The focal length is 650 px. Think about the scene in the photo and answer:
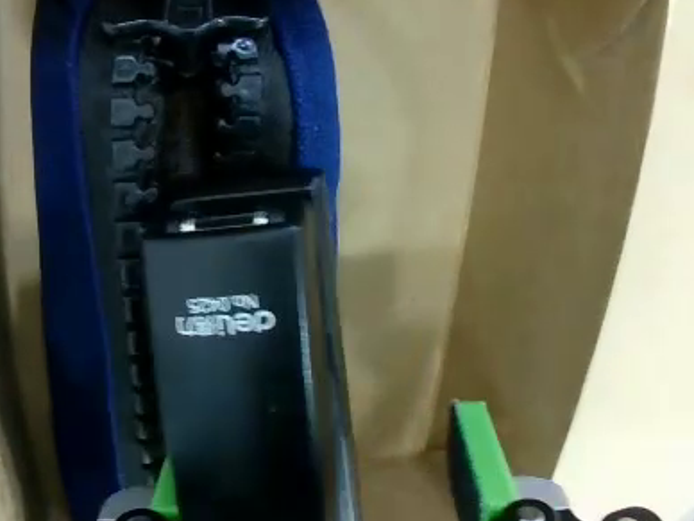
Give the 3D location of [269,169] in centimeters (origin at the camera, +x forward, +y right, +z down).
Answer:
(13.1, -1.6, -1.9)

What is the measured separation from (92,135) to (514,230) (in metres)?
0.158

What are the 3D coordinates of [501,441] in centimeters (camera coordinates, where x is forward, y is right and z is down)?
(25.1, 6.3, 7.3)

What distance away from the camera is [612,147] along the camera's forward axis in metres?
0.181

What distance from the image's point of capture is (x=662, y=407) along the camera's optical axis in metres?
0.223

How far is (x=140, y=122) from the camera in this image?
125 millimetres

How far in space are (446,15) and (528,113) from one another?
1.84 inches

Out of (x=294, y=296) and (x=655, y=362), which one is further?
(x=655, y=362)

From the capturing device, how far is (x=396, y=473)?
0.290 m

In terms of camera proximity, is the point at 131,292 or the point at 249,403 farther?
the point at 131,292

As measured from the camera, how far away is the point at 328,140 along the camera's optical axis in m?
0.138

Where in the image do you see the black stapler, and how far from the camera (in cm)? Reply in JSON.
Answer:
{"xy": [236, 401], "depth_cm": 10.6}

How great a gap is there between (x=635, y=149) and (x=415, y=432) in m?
0.179

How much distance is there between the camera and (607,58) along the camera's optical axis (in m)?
0.178

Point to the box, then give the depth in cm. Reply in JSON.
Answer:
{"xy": [558, 169], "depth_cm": 20.7}

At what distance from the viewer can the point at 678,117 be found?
16.7 centimetres

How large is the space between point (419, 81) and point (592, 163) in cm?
7.3

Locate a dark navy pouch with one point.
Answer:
[76,258]

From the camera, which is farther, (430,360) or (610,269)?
(430,360)

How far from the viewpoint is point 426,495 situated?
0.276 meters
